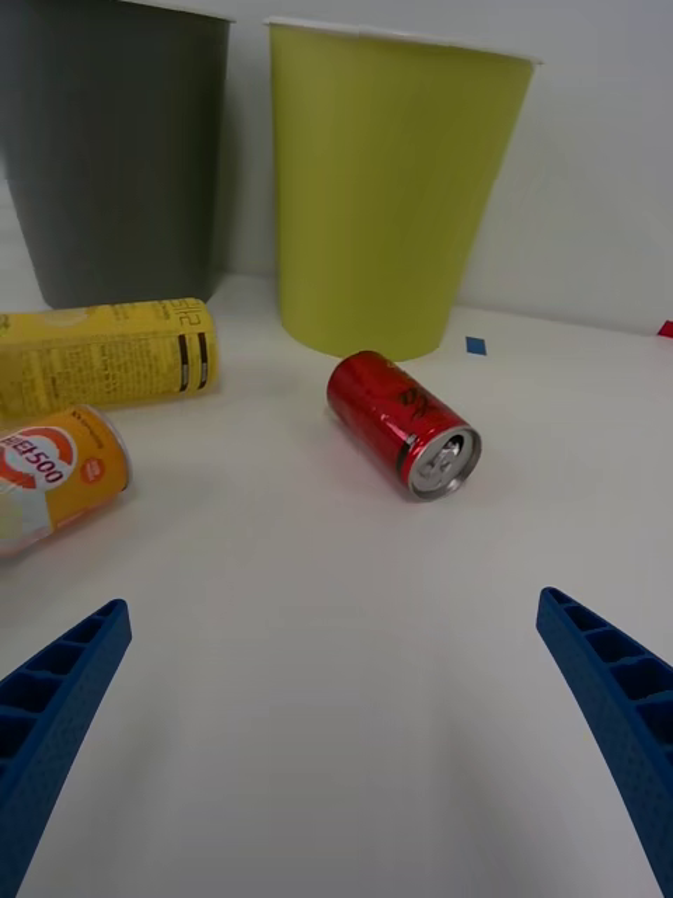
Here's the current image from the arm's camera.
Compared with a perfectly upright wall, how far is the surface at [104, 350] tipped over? around 28 degrees
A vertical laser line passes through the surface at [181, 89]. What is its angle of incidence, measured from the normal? around 79 degrees
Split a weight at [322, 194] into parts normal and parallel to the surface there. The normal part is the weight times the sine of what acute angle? around 7 degrees
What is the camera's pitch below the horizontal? around 36 degrees
